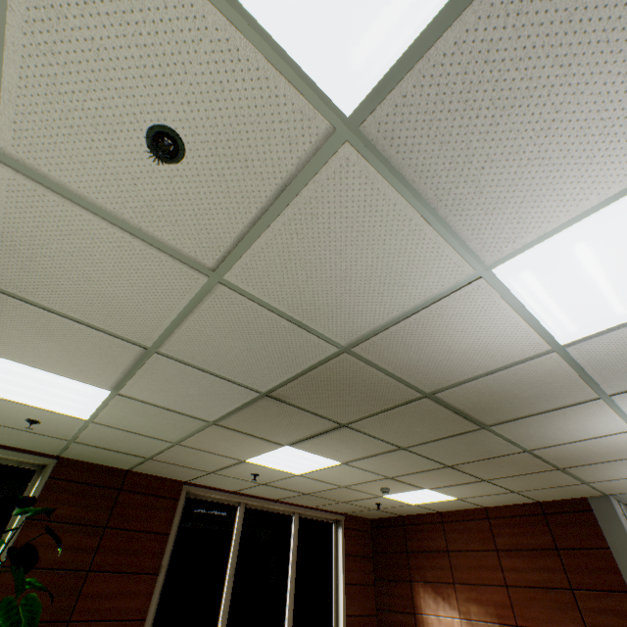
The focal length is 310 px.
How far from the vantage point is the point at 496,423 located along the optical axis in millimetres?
3117

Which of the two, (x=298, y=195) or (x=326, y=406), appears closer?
(x=298, y=195)

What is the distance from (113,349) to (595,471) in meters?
5.82

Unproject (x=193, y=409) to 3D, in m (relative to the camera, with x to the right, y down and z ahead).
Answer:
(-1.20, 0.97, 3.14)

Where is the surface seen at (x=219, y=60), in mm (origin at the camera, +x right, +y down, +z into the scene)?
(-296, -802, 992)

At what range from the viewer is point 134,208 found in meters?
1.41

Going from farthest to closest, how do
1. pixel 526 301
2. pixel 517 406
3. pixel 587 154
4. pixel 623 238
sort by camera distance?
pixel 517 406
pixel 526 301
pixel 623 238
pixel 587 154

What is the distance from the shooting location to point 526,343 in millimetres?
2061

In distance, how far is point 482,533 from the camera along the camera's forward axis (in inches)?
241

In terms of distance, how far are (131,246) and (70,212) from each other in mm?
278

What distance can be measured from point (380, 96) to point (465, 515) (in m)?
7.86

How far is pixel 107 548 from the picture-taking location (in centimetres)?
457

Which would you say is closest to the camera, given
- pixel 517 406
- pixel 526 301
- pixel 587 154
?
pixel 587 154

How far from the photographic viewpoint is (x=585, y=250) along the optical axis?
148 centimetres

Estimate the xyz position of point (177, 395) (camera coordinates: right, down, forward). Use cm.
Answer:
(-125, 76, 289)

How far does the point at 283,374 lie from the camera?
99.0 inches

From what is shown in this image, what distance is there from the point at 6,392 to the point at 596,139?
4.59 meters

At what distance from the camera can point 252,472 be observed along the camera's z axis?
496 centimetres

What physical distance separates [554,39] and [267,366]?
221 cm

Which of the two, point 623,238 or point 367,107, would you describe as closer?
point 367,107

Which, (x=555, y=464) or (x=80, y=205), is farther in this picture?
(x=555, y=464)

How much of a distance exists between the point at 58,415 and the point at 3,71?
11.6 feet

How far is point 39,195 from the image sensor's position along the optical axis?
1.38m
